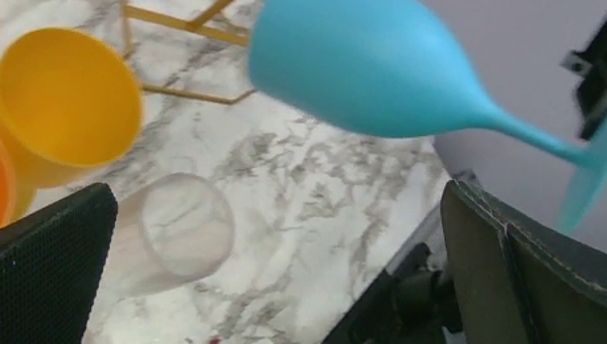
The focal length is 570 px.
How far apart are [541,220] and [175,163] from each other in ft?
2.00

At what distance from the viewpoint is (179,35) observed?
1.968ft

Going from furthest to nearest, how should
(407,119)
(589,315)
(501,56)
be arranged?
(501,56), (407,119), (589,315)

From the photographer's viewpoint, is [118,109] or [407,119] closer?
[407,119]

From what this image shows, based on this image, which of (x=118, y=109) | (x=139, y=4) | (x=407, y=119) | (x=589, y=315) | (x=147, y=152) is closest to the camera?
(x=589, y=315)

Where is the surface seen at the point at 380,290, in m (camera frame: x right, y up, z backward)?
(0.090, -0.137, -0.686)

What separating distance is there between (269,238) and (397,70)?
37.0cm

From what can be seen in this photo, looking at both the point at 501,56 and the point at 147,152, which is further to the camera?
the point at 501,56

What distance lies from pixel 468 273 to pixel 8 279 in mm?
92

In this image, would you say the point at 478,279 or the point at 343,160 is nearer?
the point at 478,279

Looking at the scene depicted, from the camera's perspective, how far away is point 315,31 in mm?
262

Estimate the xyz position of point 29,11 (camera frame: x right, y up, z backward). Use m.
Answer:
(-0.241, 0.141, -0.491)

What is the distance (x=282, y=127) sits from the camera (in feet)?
2.19

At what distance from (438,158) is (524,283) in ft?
2.65

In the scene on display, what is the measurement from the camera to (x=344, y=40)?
0.847 feet

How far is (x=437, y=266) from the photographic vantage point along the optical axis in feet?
2.55

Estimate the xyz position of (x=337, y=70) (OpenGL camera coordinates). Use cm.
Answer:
(1.6, 4.7, -26.2)

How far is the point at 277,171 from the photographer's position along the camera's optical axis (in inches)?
25.09

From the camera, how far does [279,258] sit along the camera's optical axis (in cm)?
60.1

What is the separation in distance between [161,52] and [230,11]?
0.13 meters

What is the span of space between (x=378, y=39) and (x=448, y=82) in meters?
0.04

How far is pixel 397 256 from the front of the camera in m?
0.74

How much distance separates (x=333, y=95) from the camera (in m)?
0.27
